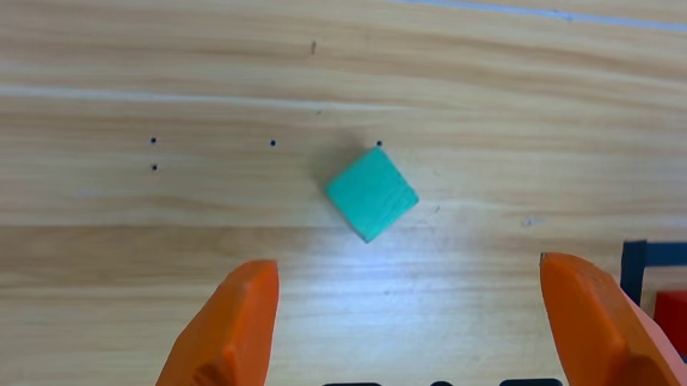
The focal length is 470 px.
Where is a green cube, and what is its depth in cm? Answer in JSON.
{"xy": [372, 194], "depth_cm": 26.8}
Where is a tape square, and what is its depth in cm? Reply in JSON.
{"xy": [675, 252], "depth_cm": 36.2}
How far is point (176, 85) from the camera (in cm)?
27.6
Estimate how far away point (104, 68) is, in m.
0.267
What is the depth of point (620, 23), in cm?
32.3
